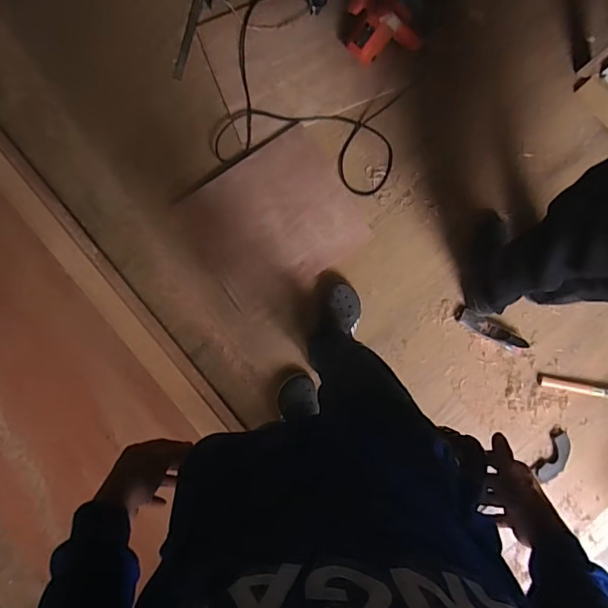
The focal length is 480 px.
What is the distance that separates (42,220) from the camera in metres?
1.36

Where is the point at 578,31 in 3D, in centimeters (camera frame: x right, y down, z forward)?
(80.2, -79.7, 139.2)

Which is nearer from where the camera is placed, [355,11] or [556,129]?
[355,11]

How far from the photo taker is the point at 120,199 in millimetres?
1408

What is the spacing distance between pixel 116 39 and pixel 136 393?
1.06m

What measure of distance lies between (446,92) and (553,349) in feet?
2.71

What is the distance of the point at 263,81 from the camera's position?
1.40 metres

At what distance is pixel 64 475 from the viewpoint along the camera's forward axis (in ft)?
4.62

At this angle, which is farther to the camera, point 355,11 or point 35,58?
point 35,58

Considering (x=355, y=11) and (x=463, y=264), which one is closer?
(x=355, y=11)

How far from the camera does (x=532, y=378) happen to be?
4.734 ft

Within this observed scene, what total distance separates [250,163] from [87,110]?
0.52 m

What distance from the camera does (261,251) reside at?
4.655 ft

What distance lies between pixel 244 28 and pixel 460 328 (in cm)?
109.6

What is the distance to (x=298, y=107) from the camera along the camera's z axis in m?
1.42

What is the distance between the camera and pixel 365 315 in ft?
4.73

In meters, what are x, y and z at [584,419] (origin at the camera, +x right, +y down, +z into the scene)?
(0.838, 0.346, 1.435)

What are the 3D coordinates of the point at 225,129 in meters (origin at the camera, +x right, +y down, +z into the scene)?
(-0.234, -0.518, 1.405)

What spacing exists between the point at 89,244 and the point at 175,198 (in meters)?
0.28

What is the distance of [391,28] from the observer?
122.8cm

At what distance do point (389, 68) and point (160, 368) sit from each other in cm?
110.2
